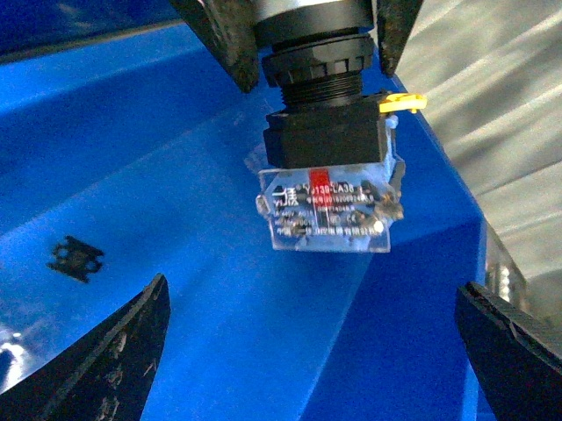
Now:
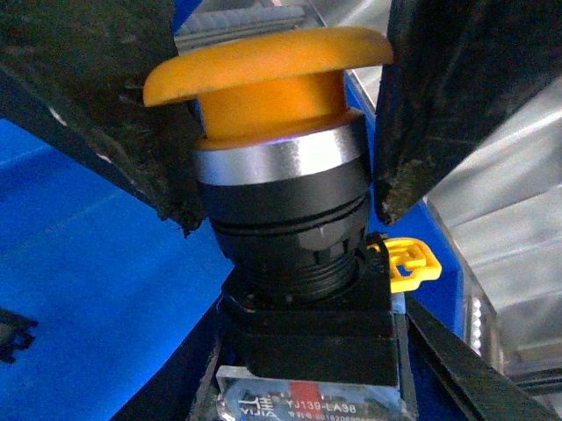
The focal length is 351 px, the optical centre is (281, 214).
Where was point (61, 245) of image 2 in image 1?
[117, 191]
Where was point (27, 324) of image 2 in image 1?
[96, 253]
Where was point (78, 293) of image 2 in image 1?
[134, 232]
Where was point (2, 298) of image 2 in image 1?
[75, 231]
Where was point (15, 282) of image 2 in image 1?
[83, 219]
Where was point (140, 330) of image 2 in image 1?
[187, 267]
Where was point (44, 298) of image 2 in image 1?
[107, 234]
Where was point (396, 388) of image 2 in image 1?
moved
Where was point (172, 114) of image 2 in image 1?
out of view
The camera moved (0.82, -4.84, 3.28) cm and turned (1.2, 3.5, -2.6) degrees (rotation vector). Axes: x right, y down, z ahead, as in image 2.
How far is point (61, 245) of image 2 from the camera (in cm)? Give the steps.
Match in image 1: (117, 191)
Lens distortion: small
Corrected for the turn = (117, 191) rotated by (-1.2, -3.5, 2.6) degrees = (91, 190)
Shift in y = 190 − 245 = -55 px
Pixels from centre = 190 − 214 = -24 px
Depth = (focal length × move down − pixels from centre × move ahead) / shift = (351 × (-4.84) − (-24) × 3.28) / (-55) = (-1698.84 − (-78.72)) / (-55) = -1620.12 / (-55) = 29.5 cm
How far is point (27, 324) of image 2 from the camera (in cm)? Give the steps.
Match in image 1: (96, 253)
Lens distortion: small
Corrected for the turn = (96, 253) rotated by (-1.2, -3.5, 2.6) degrees = (65, 253)
Shift in y = 253 − 324 = -71 px
Pixels from centre = 253 − 214 = 39 px
Depth = (focal length × move down − pixels from centre × move ahead) / shift = (351 × (-4.84) − 39 × 3.28) / (-71) = (-1698.84 − 127.92) / (-71) = -1826.76 / (-71) = 25.7 cm
